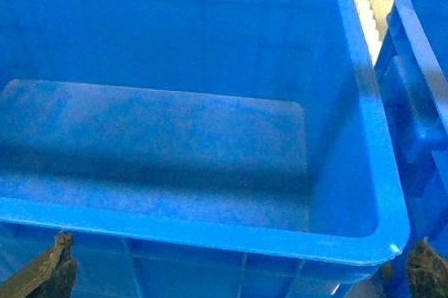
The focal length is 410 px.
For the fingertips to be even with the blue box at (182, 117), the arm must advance 38.7 centimetres.
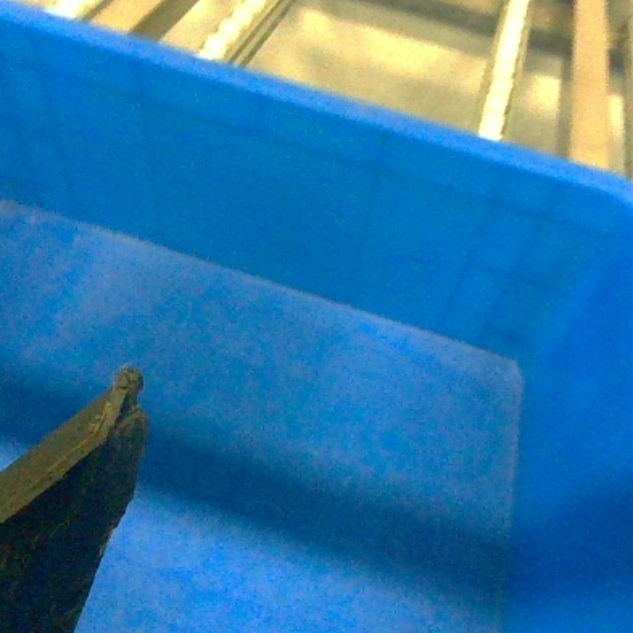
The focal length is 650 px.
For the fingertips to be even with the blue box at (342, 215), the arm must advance 26.0 centimetres.
